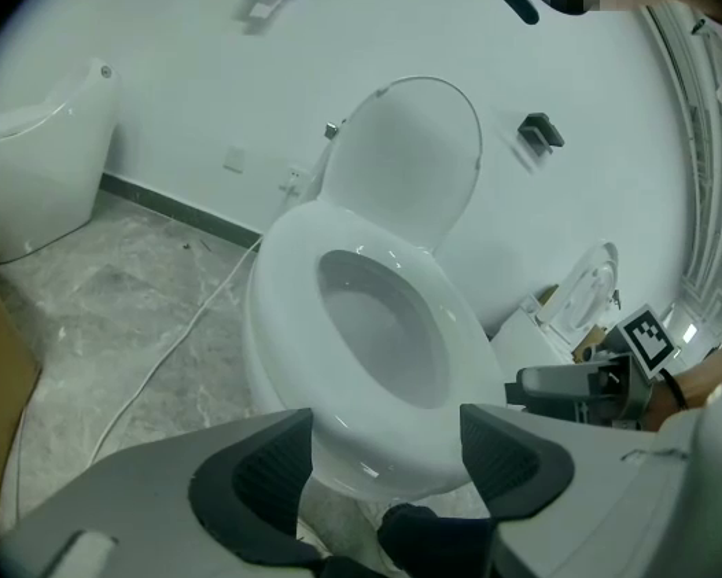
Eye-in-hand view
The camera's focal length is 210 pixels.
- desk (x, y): Not in this picture
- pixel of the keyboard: No keyboard in this image
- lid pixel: [409, 155]
